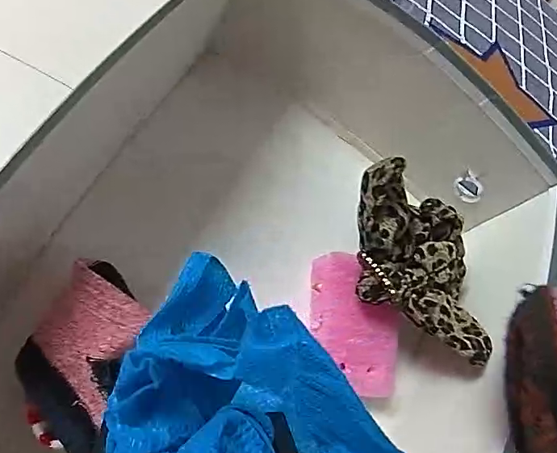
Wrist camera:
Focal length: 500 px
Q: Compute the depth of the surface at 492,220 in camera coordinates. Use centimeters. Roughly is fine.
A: 29 cm
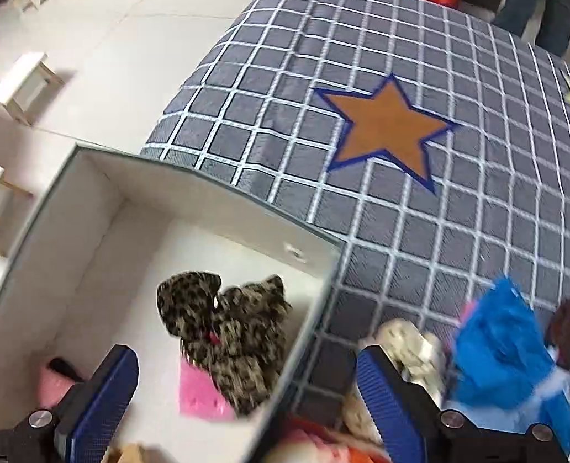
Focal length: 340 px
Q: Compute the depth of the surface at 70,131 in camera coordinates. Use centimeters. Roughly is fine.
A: 107 cm
